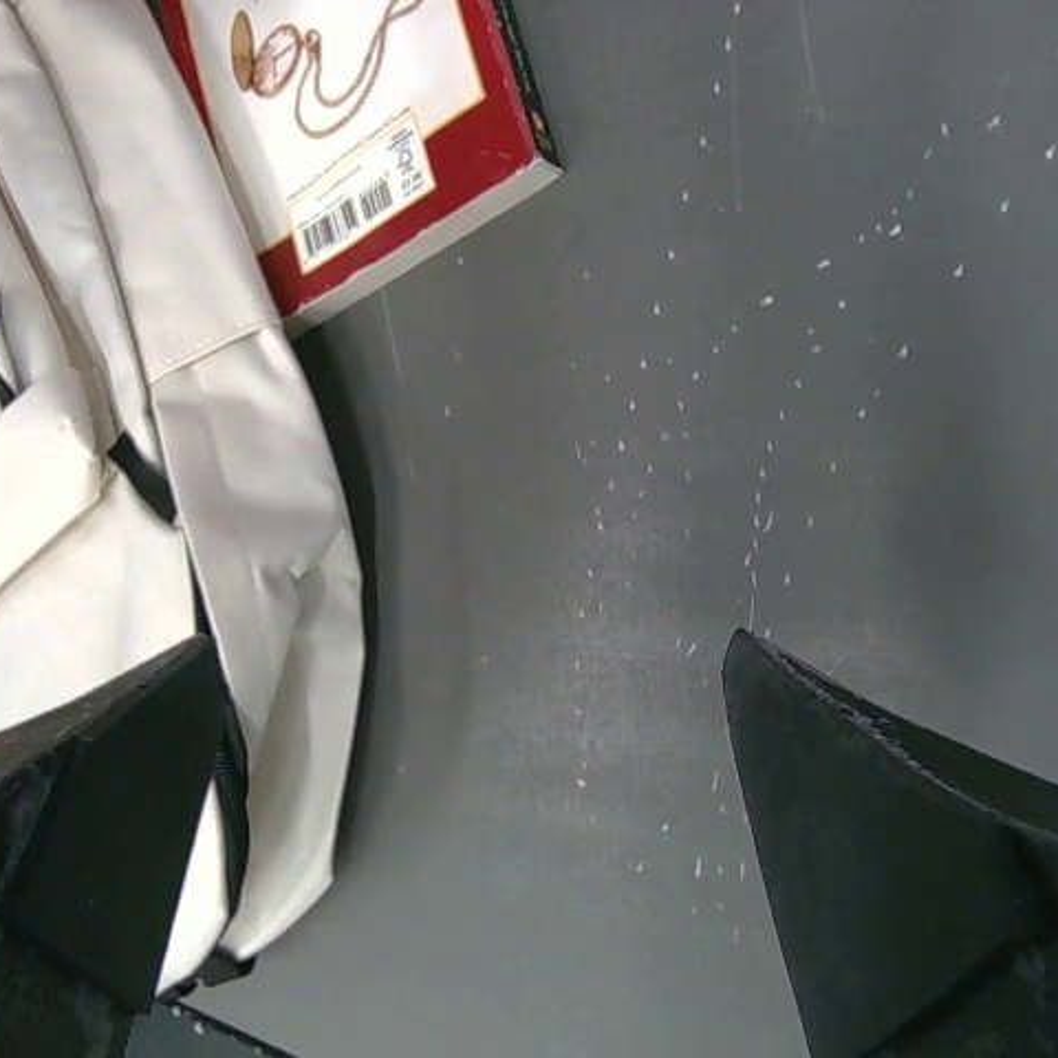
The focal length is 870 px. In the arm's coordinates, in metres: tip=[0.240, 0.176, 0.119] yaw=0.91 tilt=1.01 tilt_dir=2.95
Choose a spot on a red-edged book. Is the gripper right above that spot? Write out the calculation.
Red-edged book: pixel (378, 126)
Going straight down, the gripper lands at: (710, 606)
Gap right in the picture ≈ -0.101 m
Gap up in the picture ≈ 0.148 m
Picture right, in the arm's axes = (cos(yaw), sin(yaw)) = (cos(0.91), sin(0.91)) = (0.614, 0.790)
Picture up, in the arm's axes = (-sin(yaw), cos(yaw)) = (-0.790, 0.614)
Move = gap right × picture right + gap up × picture up = -0.101 × (0.614, 0.790) + 0.148 × (-0.790, 0.614) = (-0.179, 0.011) m
Goal = tip + move = (0.240, 0.176) + (-0.179, 0.011) = (0.061, 0.187) m
Length of the move = √((-0.179)² + 0.011²) = 0.179 m
Lined up (within 0.02 m)? 0.179 ≥ 0.02, so no
